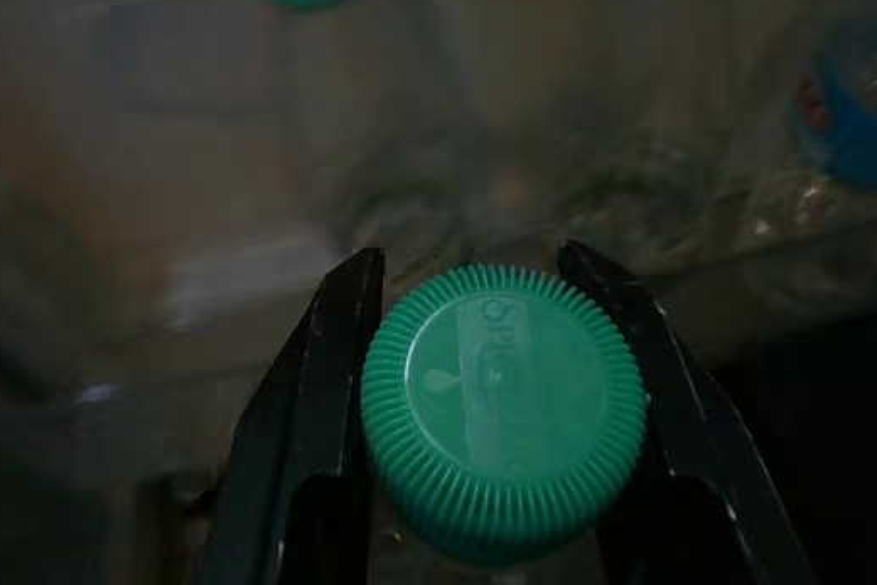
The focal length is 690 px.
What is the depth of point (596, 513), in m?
0.067
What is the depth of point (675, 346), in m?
0.084
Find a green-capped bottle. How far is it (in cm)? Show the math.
Location: (503, 405)
Edges: (426, 283), (577, 530)
Span in the image = sqrt((577 - 426)^2 + (530 - 283)^2) = 289 px
Real span: about 2.9 cm
Depth = focal length * real span / span in the image = 690 * 2.9 / 289 = 6.9 cm
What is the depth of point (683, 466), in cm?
7.0
